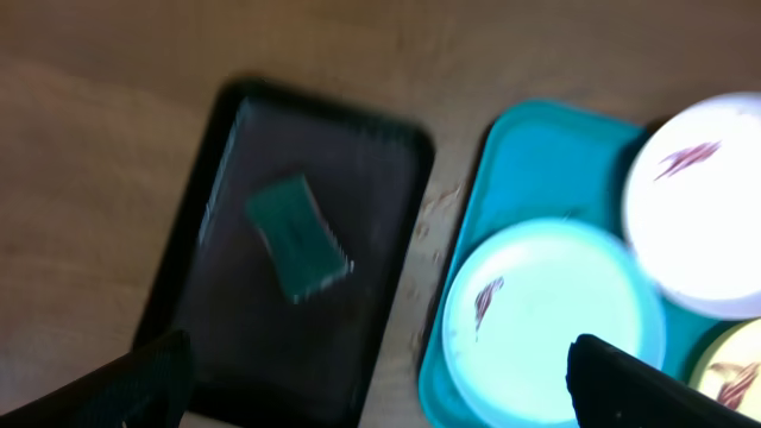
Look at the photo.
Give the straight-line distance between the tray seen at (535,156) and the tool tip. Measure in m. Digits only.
0.303
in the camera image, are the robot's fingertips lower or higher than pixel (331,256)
lower
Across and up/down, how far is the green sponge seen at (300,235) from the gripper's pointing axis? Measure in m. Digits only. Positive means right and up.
-0.071, -0.094
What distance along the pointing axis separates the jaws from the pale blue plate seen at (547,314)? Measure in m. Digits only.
0.195
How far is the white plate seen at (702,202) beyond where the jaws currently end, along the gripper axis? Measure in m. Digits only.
0.241
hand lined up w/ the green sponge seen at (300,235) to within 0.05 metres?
no
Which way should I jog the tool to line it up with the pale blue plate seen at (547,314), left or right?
right
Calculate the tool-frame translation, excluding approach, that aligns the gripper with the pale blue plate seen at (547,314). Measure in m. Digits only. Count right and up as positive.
0.146, -0.155
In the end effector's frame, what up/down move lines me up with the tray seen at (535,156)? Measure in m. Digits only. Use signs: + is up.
-0.034
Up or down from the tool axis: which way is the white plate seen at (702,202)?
down
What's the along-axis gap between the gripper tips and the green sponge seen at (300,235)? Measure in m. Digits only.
0.227
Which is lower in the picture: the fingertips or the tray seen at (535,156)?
the fingertips
